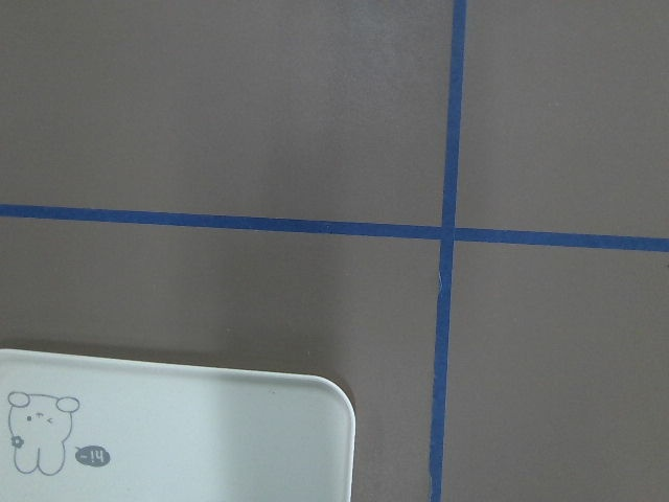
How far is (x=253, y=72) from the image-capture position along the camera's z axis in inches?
15.27

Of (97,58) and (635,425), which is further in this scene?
(97,58)

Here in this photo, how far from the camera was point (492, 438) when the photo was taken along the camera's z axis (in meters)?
0.364

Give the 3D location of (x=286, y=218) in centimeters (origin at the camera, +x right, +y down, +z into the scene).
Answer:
(-3.8, -2.5, 38.1)

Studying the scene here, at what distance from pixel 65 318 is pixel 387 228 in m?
0.269

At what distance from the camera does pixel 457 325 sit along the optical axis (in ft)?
1.213

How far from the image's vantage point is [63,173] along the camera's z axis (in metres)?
0.394

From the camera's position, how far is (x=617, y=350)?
361mm

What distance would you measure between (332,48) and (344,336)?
0.748 feet

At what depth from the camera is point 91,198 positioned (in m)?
0.392

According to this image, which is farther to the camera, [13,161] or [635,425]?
[13,161]

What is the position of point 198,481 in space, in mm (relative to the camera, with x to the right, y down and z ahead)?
(-106, 181, 374)

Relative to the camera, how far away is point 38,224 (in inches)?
15.51

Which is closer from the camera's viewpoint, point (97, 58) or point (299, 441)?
point (299, 441)

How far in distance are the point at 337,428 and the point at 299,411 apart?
0.103 ft

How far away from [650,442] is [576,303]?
0.380 feet

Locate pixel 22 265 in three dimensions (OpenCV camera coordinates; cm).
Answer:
(-25.5, 1.3, 39.3)

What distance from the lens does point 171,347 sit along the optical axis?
0.383 metres

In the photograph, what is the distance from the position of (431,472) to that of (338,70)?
0.320m

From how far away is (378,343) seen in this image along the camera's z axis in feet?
1.223

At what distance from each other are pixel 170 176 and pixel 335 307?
16.9cm
